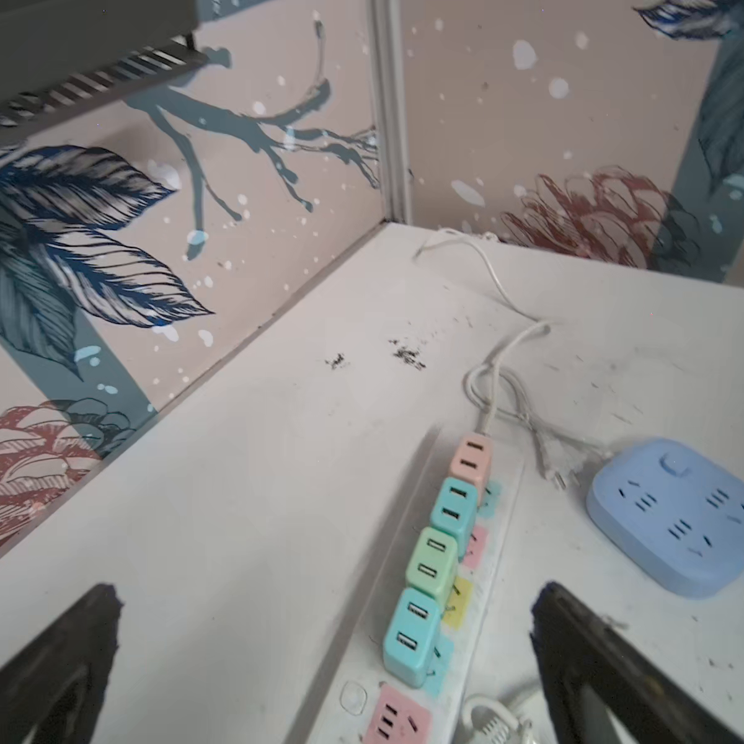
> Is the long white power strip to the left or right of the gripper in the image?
right
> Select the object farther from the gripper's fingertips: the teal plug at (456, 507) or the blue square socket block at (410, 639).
the teal plug
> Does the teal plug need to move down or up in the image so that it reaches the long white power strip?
down
